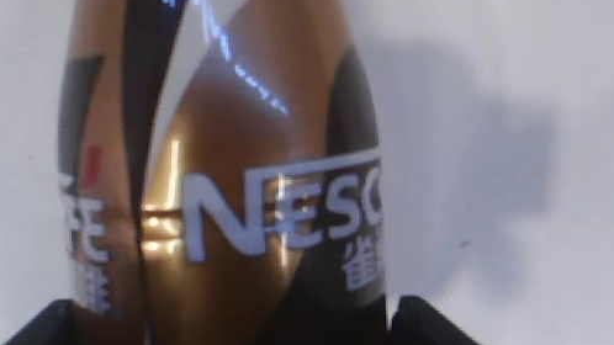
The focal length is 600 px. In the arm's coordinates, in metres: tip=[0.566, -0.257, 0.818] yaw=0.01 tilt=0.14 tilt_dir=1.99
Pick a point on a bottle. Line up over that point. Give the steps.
Bottle: pixel (220, 163)
Going straight down, the gripper lands at: (232, 315)
Gap right in the picture ~ -0.001 m
Gap up in the picture ~ 0.038 m
Picture right, in the arm's axes = (cos(yaw), sin(yaw)) = (cos(0.01), sin(0.01)) = (1.000, 0.010)
Picture up, in the arm's axes = (-sin(yaw), cos(yaw)) = (-0.010, 1.000)
Move = gap right * picture right + gap up * picture up = -0.001 * (1.000, 0.010) + 0.038 * (-0.010, 1.000) = (-0.001, 0.038) m
Target = tip + move = (0.566, -0.257) + (-0.001, 0.038) = (0.565, -0.219) m
Length of the move = sqrt((-0.001)**2 + 0.038**2) = 0.038 m
Lined up before moving (within 0.02 m)? 0.038 >= 0.02, so no
